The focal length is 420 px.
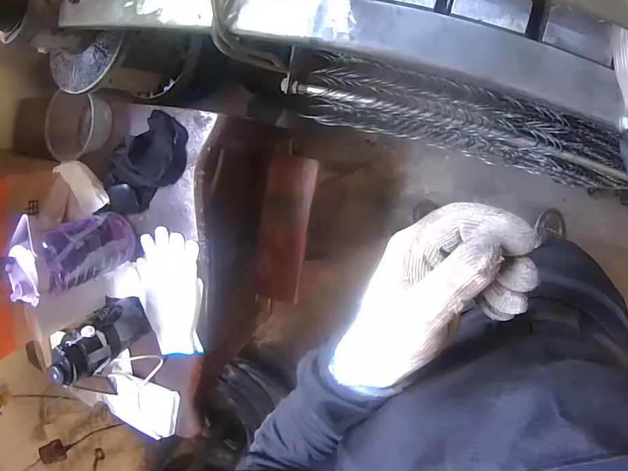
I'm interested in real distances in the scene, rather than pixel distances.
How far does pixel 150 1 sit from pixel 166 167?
34.6cm

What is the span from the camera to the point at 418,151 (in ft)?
4.237

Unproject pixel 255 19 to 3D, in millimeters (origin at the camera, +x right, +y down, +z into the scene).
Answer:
(-65, -198, 354)

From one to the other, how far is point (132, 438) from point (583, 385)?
182.8 cm

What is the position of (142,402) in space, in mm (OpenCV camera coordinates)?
(-401, 357, 824)

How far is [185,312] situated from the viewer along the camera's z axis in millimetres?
743

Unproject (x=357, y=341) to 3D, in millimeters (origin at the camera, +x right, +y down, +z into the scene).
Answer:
(28, 73, 280)

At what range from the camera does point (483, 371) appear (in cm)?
27.9

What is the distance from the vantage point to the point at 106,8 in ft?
1.292

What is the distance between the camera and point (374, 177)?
52.77 inches

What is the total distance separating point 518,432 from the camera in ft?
0.690

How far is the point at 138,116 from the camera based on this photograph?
28.47 inches

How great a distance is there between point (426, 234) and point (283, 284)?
822 mm

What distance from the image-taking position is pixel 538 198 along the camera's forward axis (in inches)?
47.92

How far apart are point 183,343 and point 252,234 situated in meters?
0.441

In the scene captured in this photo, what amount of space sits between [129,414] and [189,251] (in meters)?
0.447

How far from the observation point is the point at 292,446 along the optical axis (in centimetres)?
33.7
